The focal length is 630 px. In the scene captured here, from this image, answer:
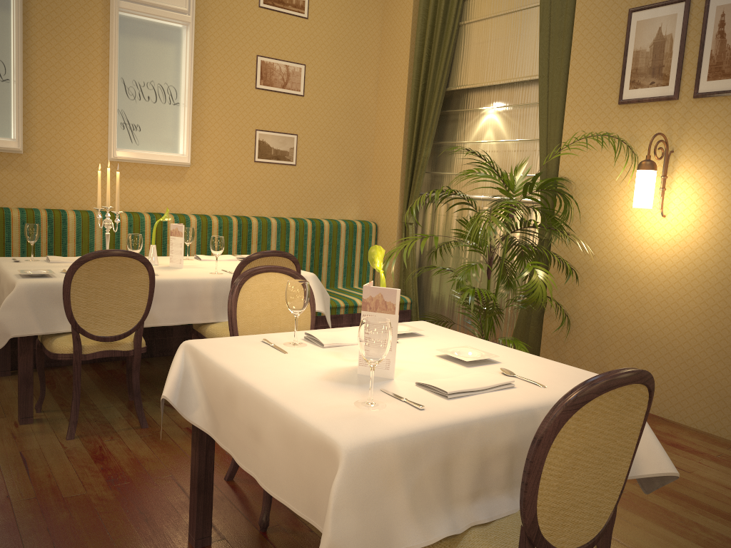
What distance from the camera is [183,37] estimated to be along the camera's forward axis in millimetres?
5341

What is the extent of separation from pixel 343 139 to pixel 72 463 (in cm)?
423

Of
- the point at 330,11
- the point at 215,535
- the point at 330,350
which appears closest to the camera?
the point at 330,350

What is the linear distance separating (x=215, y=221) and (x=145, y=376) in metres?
1.70

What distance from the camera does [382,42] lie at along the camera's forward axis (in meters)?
6.39

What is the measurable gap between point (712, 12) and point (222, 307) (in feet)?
11.1

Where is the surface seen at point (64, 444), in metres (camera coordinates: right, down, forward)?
(-1.46, 0.83, 3.08)

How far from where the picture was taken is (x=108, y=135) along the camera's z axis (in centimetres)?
503

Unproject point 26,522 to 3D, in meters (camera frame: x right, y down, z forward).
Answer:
(-1.27, 0.93, 2.37)

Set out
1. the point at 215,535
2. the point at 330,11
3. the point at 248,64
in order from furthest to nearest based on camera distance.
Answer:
the point at 330,11, the point at 248,64, the point at 215,535

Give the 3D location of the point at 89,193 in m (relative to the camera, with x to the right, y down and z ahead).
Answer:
(-2.19, -0.64, 5.02)

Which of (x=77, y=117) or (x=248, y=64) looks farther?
(x=248, y=64)

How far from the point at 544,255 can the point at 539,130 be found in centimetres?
103

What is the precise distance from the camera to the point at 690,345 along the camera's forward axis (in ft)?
12.9

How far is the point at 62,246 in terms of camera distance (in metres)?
4.79

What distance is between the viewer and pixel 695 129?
387 centimetres

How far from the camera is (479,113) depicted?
5646 millimetres

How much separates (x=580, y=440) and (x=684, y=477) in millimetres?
2173

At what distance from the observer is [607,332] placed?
438 cm

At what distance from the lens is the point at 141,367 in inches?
173

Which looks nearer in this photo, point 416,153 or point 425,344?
point 425,344

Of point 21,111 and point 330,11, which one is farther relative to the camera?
point 330,11

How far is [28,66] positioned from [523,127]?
3.85 m
